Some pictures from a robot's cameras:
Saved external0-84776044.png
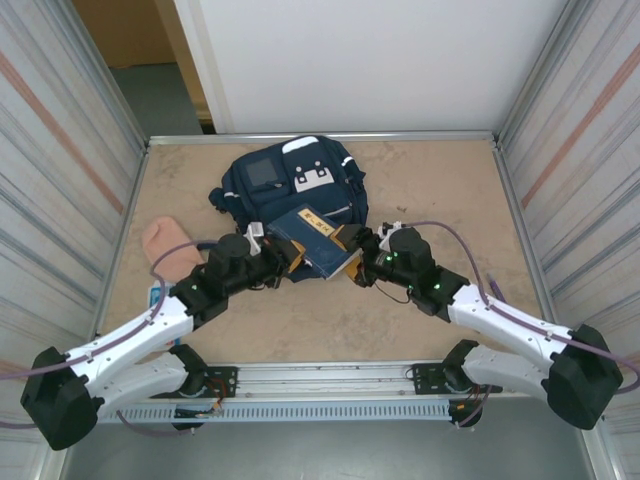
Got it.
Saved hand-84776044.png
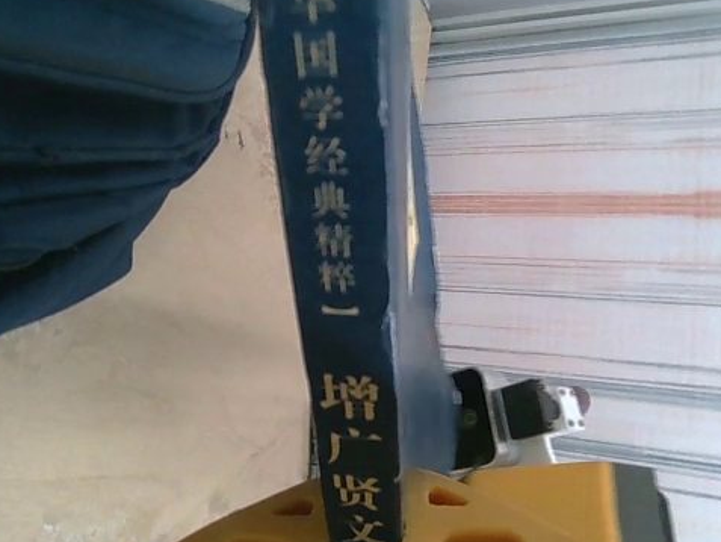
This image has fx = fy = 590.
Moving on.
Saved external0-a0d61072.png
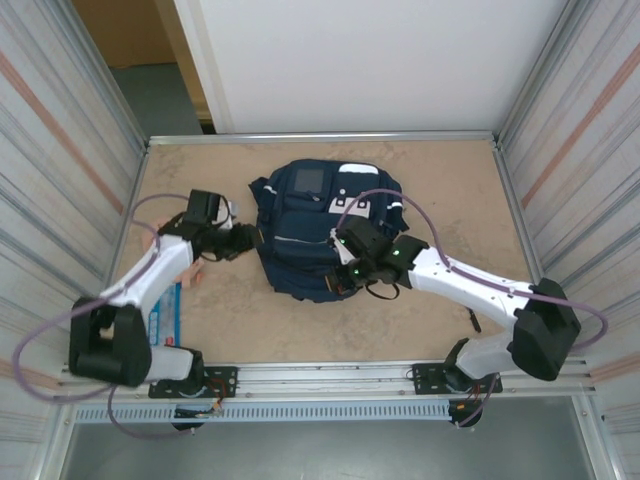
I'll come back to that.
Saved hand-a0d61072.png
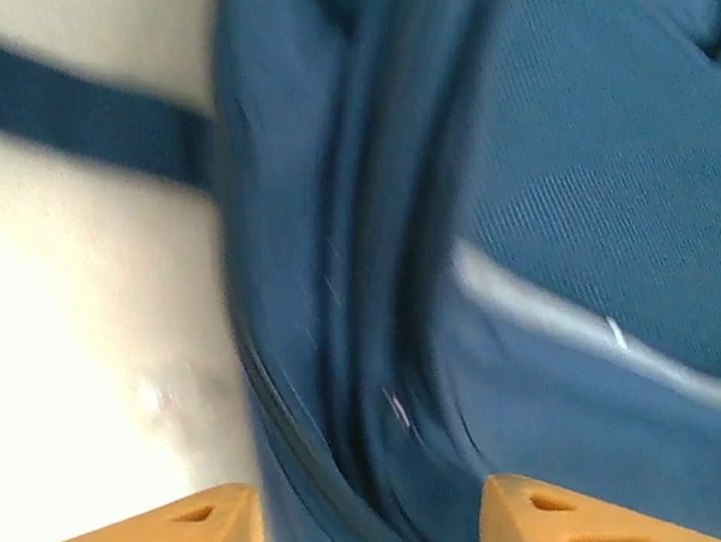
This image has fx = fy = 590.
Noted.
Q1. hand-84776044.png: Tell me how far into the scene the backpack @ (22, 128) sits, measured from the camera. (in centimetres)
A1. 19.8

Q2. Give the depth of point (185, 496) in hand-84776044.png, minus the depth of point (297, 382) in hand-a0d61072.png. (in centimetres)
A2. 22.5

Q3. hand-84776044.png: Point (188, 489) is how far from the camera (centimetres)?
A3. 37.1

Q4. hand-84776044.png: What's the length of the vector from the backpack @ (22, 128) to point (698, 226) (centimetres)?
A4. 69.4

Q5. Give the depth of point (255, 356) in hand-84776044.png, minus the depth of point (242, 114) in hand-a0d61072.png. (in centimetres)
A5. 30.4

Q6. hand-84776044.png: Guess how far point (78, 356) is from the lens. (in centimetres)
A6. 29.2

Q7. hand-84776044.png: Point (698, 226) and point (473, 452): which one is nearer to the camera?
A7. point (473, 452)

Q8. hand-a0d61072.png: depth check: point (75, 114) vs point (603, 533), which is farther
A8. point (75, 114)

